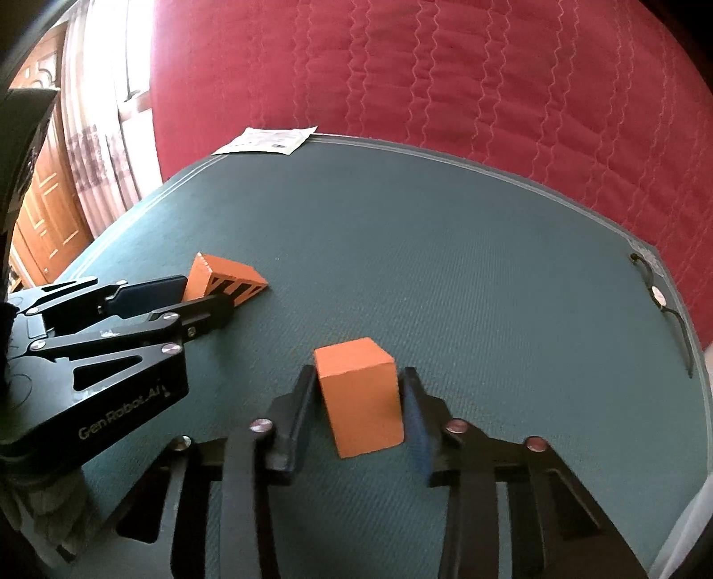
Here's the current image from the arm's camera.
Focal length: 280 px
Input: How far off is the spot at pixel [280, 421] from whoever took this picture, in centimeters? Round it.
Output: Somewhere near 8 cm.
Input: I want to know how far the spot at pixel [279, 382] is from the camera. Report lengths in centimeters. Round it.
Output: About 13 cm.
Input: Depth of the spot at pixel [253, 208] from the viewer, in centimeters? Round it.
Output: Looks like 23 cm.
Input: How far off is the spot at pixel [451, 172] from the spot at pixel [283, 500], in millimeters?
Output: Estimated: 349 mm.
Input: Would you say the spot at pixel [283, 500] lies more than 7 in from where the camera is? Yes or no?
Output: No.
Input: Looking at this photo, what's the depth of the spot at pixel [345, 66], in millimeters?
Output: 304 mm from the camera.
